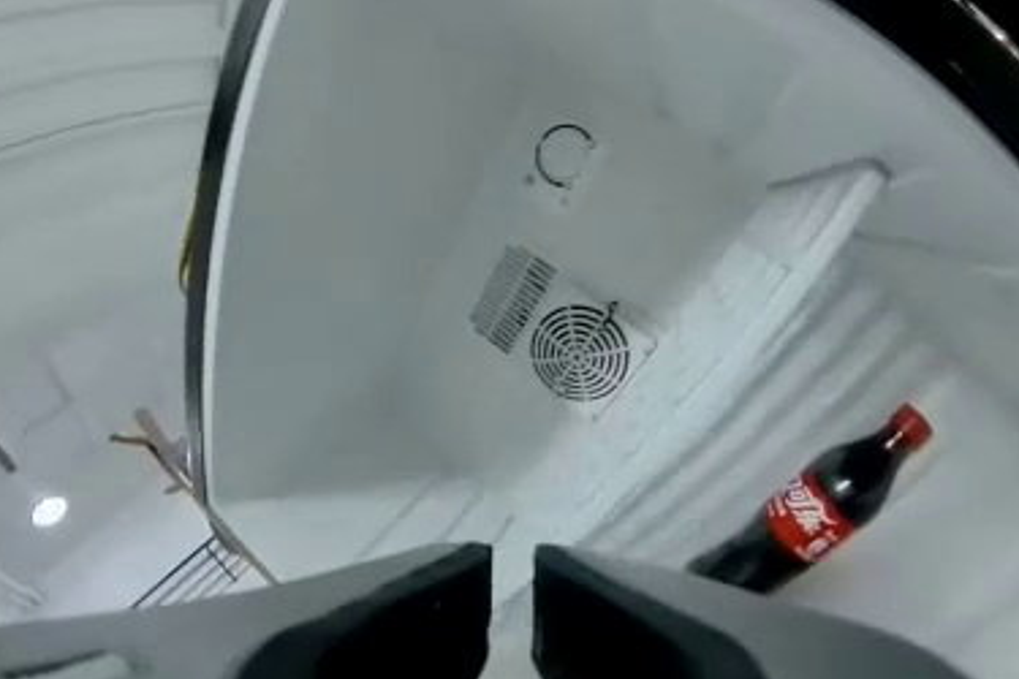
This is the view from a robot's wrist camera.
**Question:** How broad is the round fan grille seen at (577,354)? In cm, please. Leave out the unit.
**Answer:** 8.5

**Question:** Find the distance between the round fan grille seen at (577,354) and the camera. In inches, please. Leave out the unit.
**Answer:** 12.9

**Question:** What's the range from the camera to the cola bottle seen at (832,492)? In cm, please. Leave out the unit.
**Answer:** 23.1

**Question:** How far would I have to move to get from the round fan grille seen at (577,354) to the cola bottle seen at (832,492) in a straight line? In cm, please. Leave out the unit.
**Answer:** 21.7

